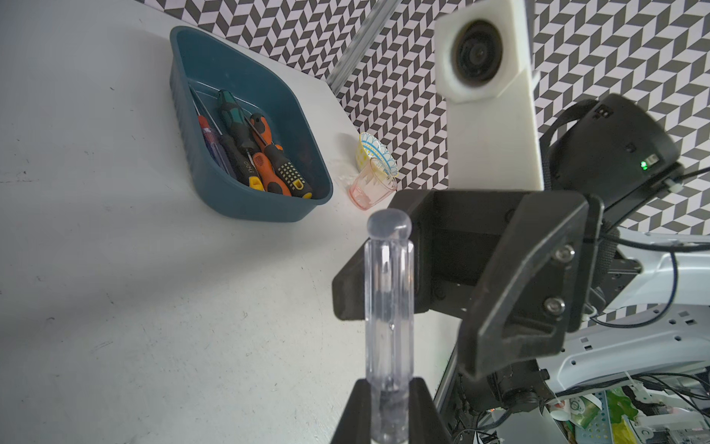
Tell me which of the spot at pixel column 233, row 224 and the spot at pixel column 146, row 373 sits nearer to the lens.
spot at pixel column 146, row 373

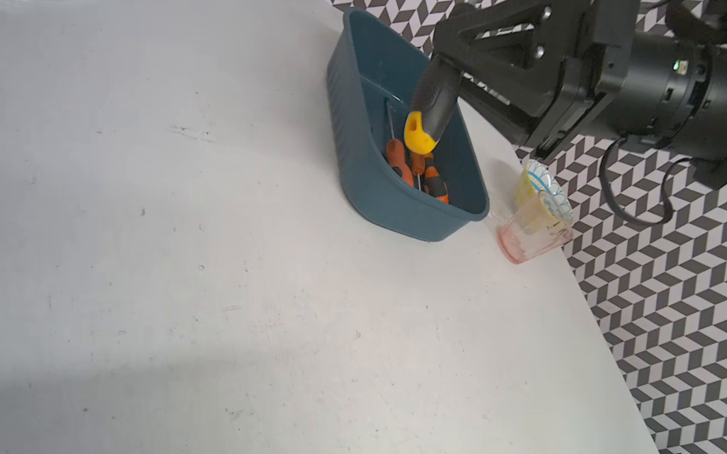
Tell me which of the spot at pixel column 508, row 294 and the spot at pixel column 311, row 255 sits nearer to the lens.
spot at pixel column 311, row 255

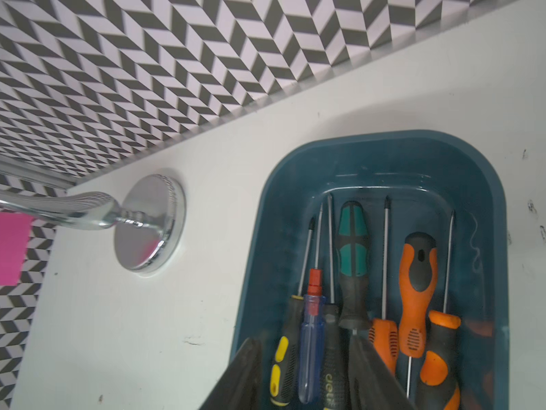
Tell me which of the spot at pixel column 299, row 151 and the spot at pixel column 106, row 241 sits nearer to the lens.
spot at pixel column 299, row 151

